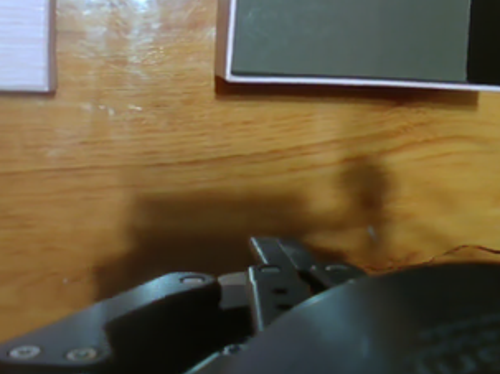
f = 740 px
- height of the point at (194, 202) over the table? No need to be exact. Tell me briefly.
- Its height is 0 mm.
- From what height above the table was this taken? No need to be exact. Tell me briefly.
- The camera is at 426 mm.
